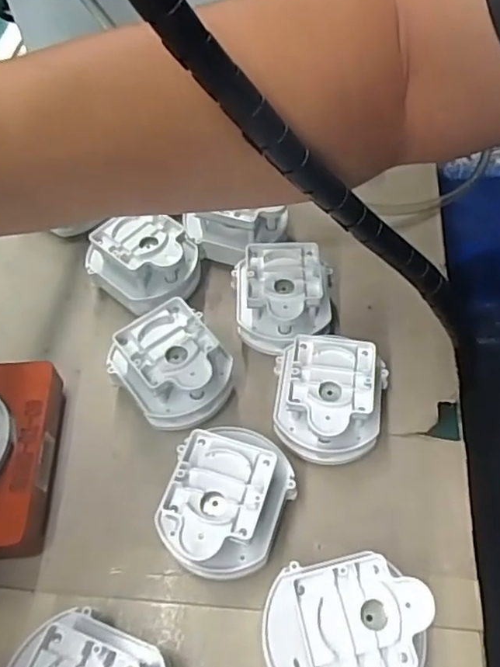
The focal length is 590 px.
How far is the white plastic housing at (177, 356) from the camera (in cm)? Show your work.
Edge pixels: (133, 320), (207, 421)
Physical size ≈ 7.1 cm
Apparent size = √((207 − 133)² + (421 − 320)²) = 125 px
Depth = focal length × physical size ÷ apparent size = 590 × 7.1 ÷ 125 = 33.5 cm
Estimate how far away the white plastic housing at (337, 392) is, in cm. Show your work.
Edge pixels: (329, 334), (328, 465)
Physical size ≈ 7.2 cm
Apparent size = √((329 − 328)² + (465 − 334)²) = 131 px
Depth = focal length × physical size ÷ apparent size = 590 × 7.2 ÷ 131 = 32.4 cm
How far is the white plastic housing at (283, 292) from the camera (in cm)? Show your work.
Edge pixels: (280, 242), (280, 355)
Physical size ≈ 7.0 cm
Apparent size = 355 − 242 = 113 px
Depth = focal length × physical size ÷ apparent size = 590 × 7.0 ÷ 113 = 36.5 cm
